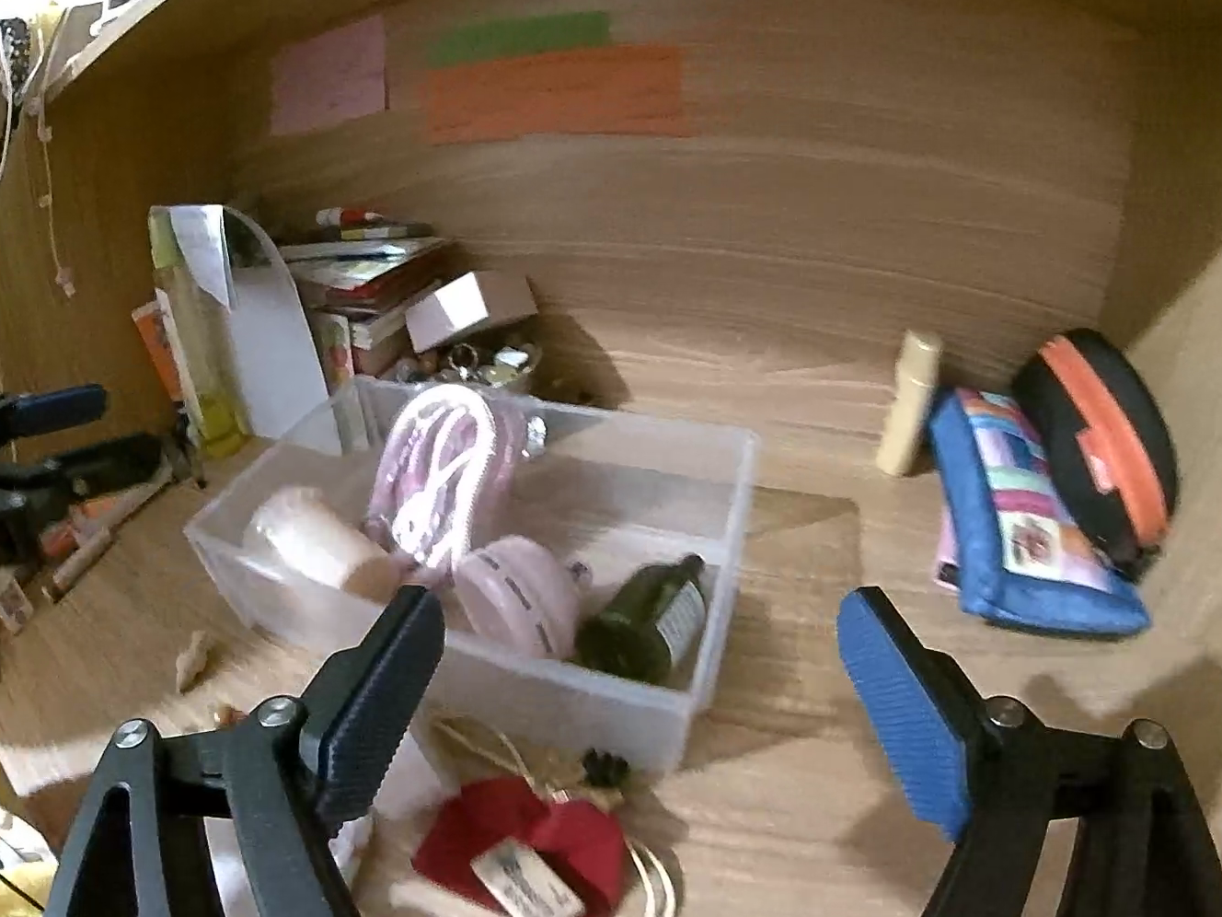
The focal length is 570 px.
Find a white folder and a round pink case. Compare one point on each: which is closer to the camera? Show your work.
White folder: at (280, 349), depth ≈ 36.4 cm
Round pink case: at (524, 590), depth ≈ 20.3 cm
Comparison: 20.3 < 36.4
Answer: round pink case
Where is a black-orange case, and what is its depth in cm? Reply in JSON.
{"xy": [1099, 441], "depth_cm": 21.8}
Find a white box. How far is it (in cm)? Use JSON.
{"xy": [464, 307], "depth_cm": 36.8}
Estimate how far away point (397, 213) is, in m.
0.417
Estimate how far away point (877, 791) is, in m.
0.195
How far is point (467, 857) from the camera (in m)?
0.170
